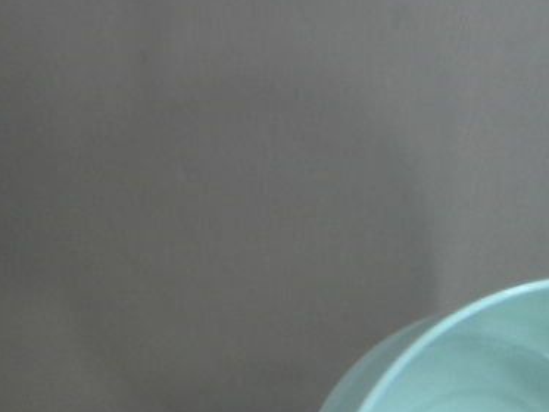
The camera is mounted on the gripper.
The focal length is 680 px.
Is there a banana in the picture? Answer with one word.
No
From the camera, how far is the table at (68,111)?
209 mm
Depth estimate for the spot at (474,55), please.
232 mm
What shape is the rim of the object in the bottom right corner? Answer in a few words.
Curved, like a circle
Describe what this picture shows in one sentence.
Part of a pale blue-green container with a round rim is in the bottom right corner, against a plain grey surface with a soft shadow on it.
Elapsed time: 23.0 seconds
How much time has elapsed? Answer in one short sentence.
The elapsed time is 23.0 seconds.
